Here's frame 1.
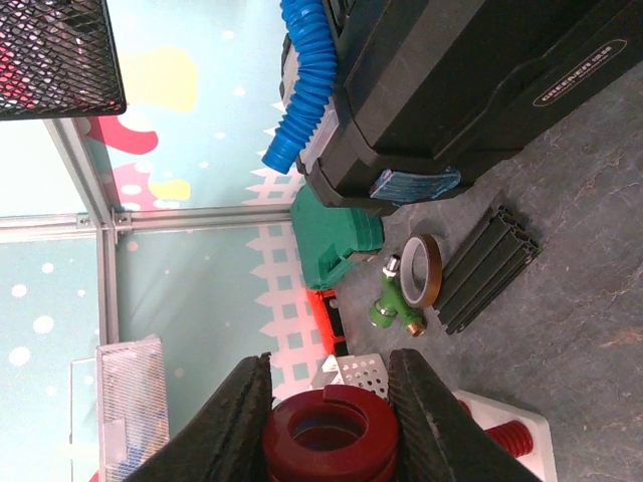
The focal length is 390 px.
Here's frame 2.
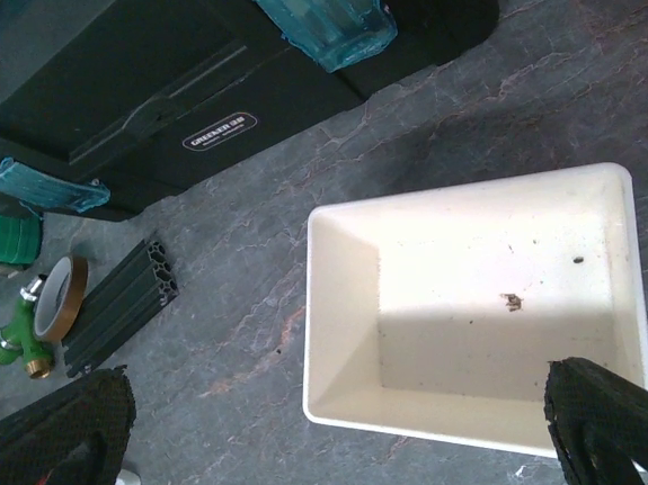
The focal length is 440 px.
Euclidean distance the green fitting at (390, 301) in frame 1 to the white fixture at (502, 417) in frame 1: 0.202 m
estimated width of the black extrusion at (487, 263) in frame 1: 0.060 m
